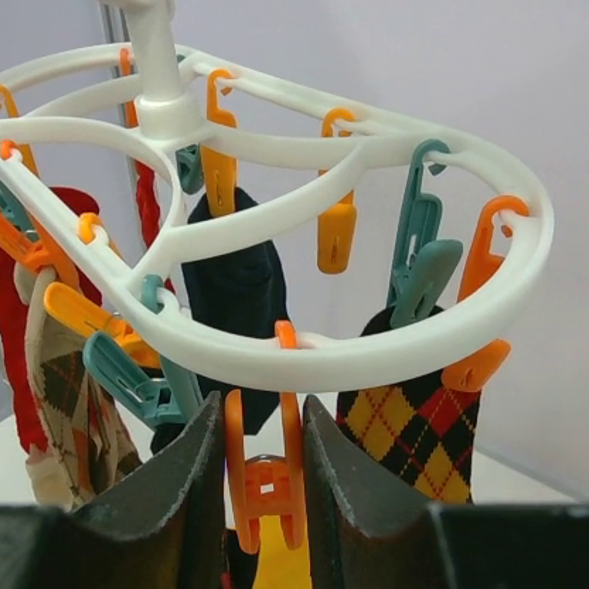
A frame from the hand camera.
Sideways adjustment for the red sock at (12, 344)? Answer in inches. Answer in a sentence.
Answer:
The arm's lateral step to align the jaws with the red sock at (12, 344) is 5.1 in to the left.
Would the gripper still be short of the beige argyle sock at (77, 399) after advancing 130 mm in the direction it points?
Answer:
no
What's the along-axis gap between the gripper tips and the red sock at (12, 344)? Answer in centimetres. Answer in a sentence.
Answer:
Along where the gripper points, the separation between its tips and the red sock at (12, 344) is 9.8 cm.
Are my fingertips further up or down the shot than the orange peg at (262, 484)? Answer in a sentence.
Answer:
The fingertips are further up in the shot.
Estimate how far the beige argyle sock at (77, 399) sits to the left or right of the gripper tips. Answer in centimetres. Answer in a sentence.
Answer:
Seen from the wrist camera, the beige argyle sock at (77, 399) is offset from the fingertips by 8.7 cm to the left.
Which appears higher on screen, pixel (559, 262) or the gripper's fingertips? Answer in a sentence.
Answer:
Pixel (559, 262) is higher in the photo.
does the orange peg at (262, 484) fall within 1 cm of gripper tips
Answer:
no
